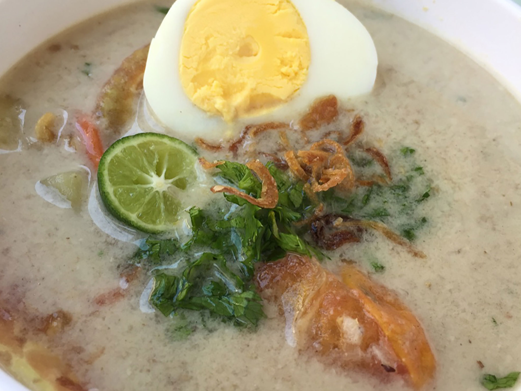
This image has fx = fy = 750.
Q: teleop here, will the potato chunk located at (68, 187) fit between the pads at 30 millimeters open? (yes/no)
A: yes
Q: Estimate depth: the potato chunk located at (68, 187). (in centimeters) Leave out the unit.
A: 17.7
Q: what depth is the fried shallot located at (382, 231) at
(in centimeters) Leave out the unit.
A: 17.3
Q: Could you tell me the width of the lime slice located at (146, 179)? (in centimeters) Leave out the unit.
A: 2.2
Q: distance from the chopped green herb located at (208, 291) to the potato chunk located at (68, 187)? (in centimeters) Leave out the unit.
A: 4.5
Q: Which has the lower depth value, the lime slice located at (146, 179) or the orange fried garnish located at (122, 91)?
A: lime slice
